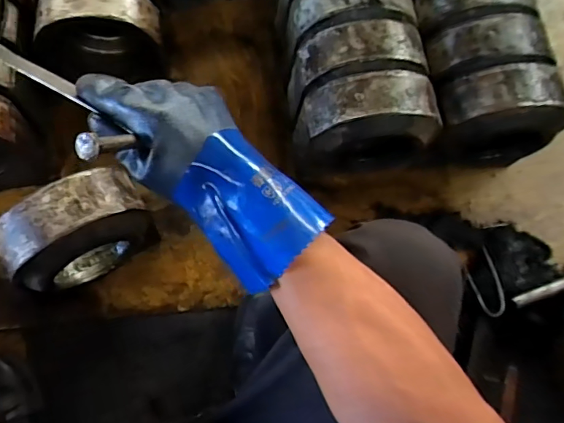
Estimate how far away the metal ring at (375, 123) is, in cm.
81.2
